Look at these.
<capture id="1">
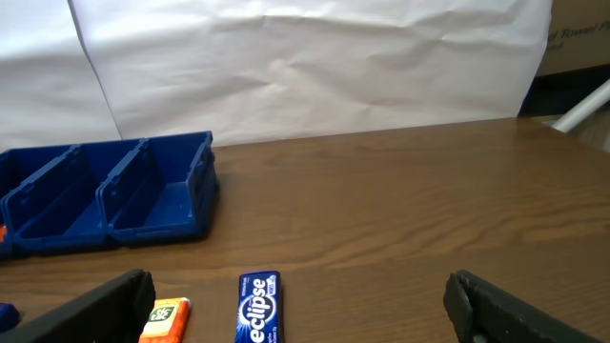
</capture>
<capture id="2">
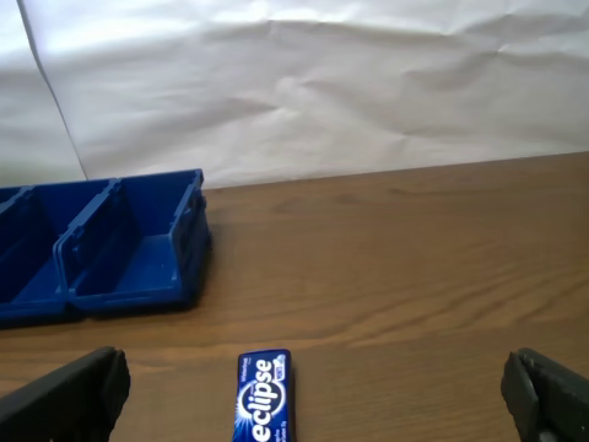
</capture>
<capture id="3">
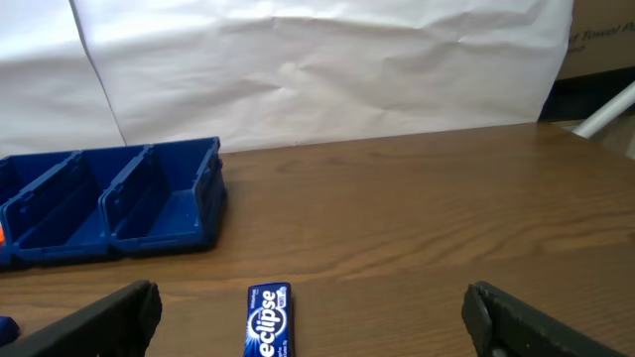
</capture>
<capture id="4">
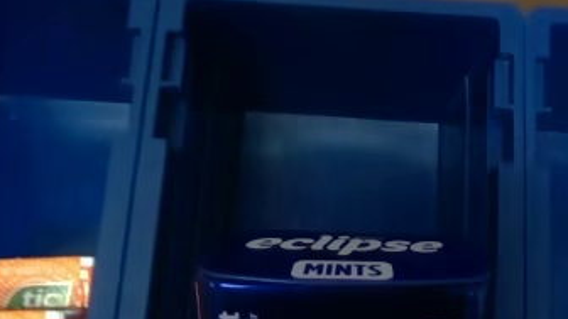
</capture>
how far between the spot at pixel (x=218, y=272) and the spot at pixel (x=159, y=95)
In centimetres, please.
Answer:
8.8
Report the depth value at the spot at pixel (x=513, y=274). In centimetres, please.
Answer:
12.8
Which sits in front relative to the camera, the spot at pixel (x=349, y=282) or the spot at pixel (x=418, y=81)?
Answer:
spot at pixel (x=349, y=282)
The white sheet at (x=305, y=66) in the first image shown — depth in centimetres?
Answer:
56.3
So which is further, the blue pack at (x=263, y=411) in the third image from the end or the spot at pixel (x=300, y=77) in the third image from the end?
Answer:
spot at pixel (x=300, y=77) in the third image from the end
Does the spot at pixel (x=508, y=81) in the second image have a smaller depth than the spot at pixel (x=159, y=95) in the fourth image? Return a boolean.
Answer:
False
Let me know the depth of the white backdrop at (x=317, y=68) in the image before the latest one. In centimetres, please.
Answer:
56.3
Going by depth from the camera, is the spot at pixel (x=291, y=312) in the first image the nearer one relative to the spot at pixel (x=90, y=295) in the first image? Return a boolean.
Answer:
False
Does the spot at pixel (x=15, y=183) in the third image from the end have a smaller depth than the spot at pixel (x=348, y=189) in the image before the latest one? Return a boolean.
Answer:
False
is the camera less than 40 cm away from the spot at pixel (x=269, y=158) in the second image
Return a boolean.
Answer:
False
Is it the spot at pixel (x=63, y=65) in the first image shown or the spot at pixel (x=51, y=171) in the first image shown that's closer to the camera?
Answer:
spot at pixel (x=51, y=171) in the first image shown
